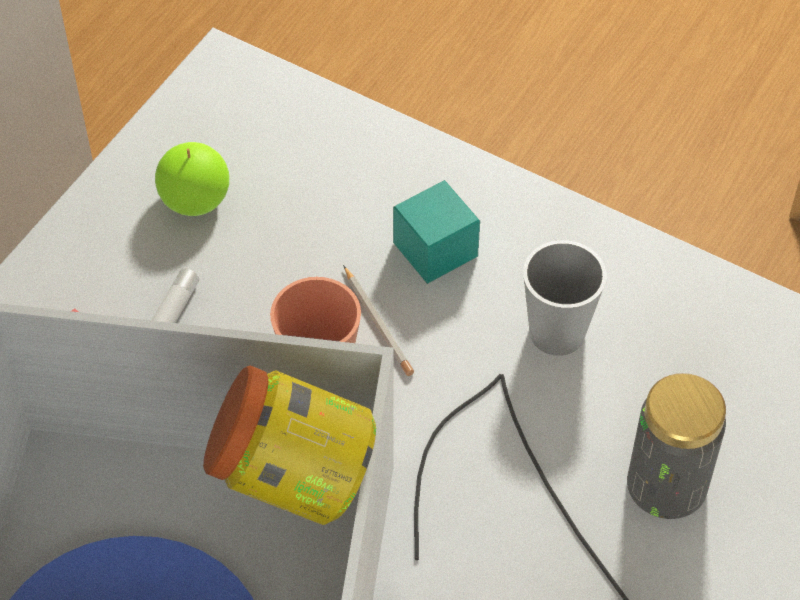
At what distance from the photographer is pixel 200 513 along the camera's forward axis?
143.0cm

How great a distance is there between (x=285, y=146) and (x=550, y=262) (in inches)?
11.50

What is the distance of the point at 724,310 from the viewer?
5.069 ft

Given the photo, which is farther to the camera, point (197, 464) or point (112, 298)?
point (112, 298)

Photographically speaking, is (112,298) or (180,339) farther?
(112,298)

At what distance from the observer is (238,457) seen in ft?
4.020

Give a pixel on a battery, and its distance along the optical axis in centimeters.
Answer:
(177, 296), 153.1 centimeters

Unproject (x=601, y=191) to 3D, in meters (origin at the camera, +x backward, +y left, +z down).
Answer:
(-2.413, -0.265, -0.143)

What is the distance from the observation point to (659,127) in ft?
8.125

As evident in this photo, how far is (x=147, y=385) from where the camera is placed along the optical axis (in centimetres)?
139.4

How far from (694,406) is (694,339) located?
0.189m

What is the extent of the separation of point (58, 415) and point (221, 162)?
271mm

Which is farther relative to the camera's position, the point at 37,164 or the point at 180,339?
the point at 37,164

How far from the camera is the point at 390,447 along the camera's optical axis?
139.9 cm

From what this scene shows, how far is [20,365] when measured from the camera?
1.395 metres

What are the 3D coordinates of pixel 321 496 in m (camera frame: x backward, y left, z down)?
(-1.238, 0.053, 0.132)

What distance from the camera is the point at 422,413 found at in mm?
1486

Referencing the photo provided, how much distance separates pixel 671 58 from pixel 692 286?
1049 mm
